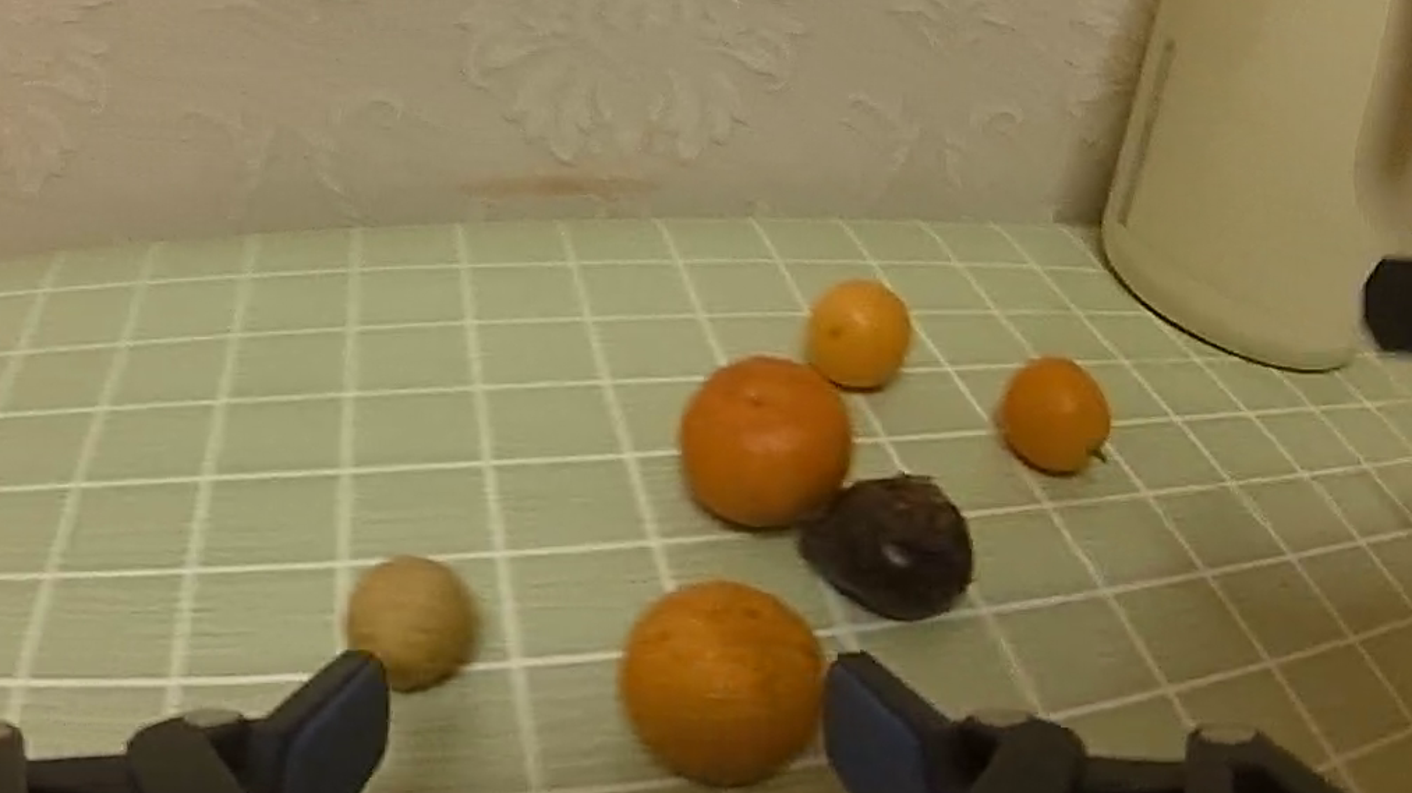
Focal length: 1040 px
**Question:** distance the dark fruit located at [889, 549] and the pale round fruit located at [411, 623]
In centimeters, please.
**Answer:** 10.6cm

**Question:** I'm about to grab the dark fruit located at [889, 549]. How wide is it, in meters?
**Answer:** 0.038m

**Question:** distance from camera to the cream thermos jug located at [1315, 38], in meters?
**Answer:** 0.280m

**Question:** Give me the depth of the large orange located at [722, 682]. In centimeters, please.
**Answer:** 18.0cm

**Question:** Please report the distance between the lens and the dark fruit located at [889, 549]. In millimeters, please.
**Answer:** 228mm

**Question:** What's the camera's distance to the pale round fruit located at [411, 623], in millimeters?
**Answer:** 200mm

